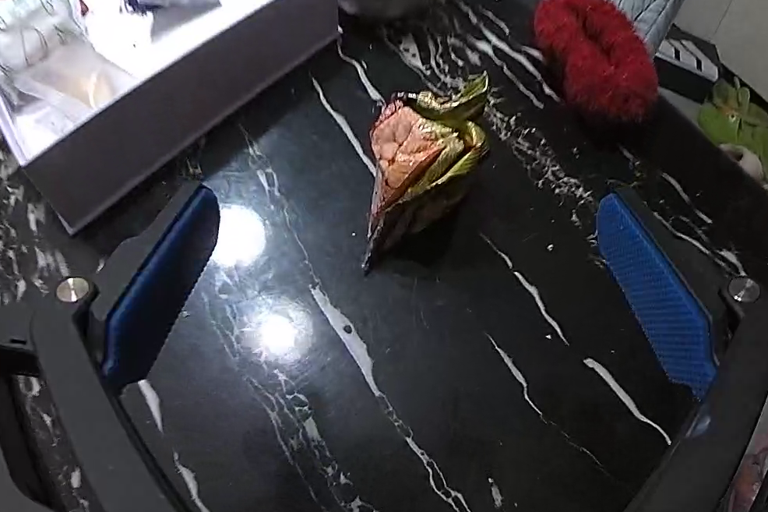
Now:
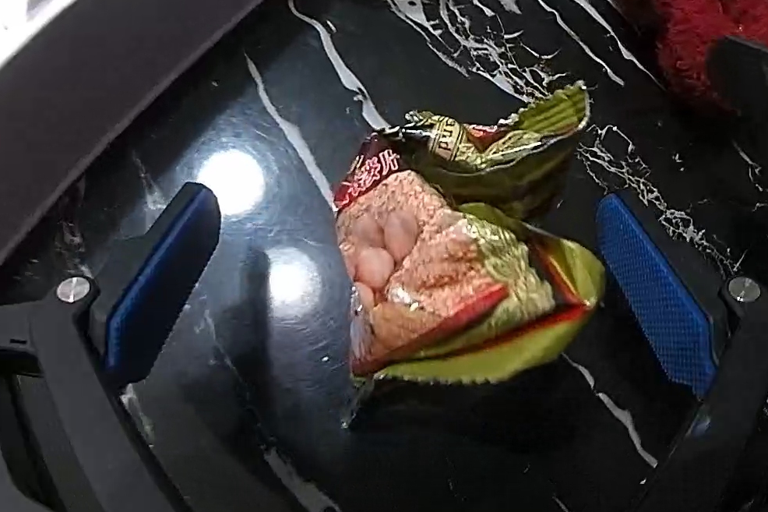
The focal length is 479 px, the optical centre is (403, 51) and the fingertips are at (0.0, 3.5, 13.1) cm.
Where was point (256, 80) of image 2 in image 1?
[317, 90]
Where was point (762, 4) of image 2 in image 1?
[633, 55]
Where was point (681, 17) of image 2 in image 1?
[572, 63]
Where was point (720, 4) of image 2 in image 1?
[604, 55]
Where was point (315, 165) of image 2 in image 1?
[354, 137]
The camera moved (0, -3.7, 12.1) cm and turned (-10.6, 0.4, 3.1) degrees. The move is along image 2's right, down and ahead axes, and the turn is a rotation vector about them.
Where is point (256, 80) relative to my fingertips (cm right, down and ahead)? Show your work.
Match in image 1: (317, 90)
Lens distortion: small
Corrected for the turn = (317, 90) rotated by (10.6, -0.4, -3.1) degrees = (313, 6)
Shift in y = 6 − 80 = -74 px
Pixels from centre = 6 − 51 = -45 px
Depth = (focal length × move down − pixels from centre × move ahead) / shift = (479 × (-3.7) − (-45) × 12.1) / (-74) = (-1772.3 − (-544.5)) / (-74) = -1227.8 / (-74) = 16.6 cm
Right of the camera ≈ -5.3 cm
Down from the camera ≈ 1.1 cm
Offset = (right, down, depth) − fingertips = (-5.3, 1.1, 16.6) − (0.0, 3.5, 13.1) = (-5.3, -2.4, 3.5) cm
Between the fingers? no
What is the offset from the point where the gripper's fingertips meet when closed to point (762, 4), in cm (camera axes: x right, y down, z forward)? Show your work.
Match in image 1: (633, 55)
Lens distortion: too large to triangulate
Depth ≈ 14.7 cm
Right of the camera ≈ 13.9 cm
Down from the camera ≈ -1.8 cm
Offset = (right, down, depth) − fingertips = (13.9, -1.8, 14.7) − (0.0, 3.5, 13.1) = (13.9, -5.3, 1.6) cm
Between the fingers? no
